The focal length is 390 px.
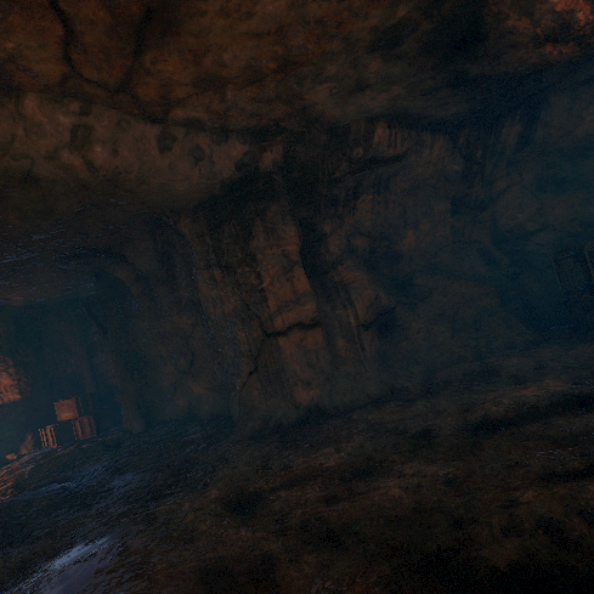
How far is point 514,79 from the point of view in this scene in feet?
24.1

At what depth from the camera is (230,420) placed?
8802mm

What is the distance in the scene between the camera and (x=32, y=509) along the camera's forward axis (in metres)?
5.98

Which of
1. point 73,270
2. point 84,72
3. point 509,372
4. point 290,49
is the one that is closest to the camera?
point 84,72

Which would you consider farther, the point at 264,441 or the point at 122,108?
the point at 264,441

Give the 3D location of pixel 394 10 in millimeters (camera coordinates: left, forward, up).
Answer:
(-1209, 4868, 3571)

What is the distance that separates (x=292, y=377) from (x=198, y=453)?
6.95 feet

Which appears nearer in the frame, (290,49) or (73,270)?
(290,49)

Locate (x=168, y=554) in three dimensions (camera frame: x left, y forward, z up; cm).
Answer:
(113, 337, -225)

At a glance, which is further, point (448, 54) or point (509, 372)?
point (509, 372)

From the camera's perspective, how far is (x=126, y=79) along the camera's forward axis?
485cm

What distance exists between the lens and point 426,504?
323cm

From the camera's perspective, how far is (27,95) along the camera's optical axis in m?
4.59

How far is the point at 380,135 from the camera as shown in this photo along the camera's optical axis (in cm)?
755

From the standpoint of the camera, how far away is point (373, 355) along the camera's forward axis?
325 inches

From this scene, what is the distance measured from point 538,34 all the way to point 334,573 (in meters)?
6.98

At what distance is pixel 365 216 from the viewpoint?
9.03 m

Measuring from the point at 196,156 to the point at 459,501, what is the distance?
5856mm

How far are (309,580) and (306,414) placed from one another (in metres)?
4.06

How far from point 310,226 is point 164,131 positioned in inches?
142

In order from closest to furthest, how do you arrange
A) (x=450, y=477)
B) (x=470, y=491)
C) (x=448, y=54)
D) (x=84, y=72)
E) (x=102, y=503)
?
(x=470, y=491)
(x=450, y=477)
(x=84, y=72)
(x=102, y=503)
(x=448, y=54)

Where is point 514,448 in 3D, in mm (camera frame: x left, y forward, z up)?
(-2116, 3813, -1480)

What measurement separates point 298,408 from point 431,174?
6.41 metres
